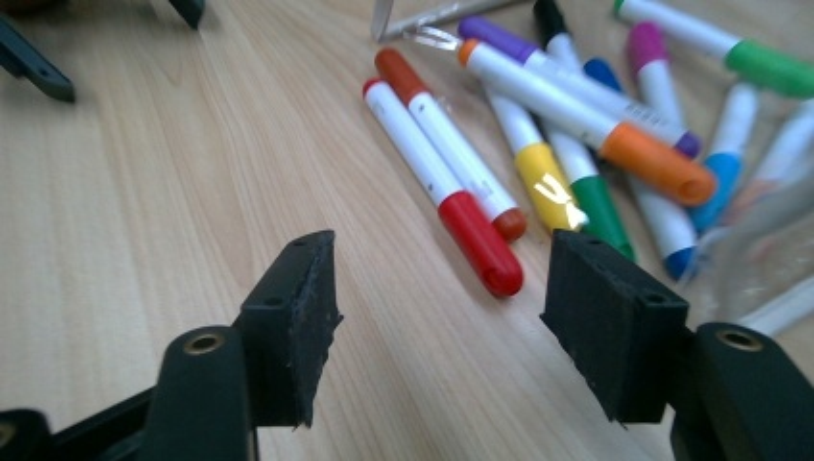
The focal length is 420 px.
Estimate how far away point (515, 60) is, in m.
0.211
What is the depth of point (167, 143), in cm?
21.0
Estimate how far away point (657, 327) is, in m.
0.070
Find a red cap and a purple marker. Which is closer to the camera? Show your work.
Red cap: pixel (482, 244), depth ≈ 16.5 cm
Purple marker: pixel (477, 27), depth ≈ 22.1 cm
Compare the depths: 16.5 < 22.1
Closer to the camera: red cap
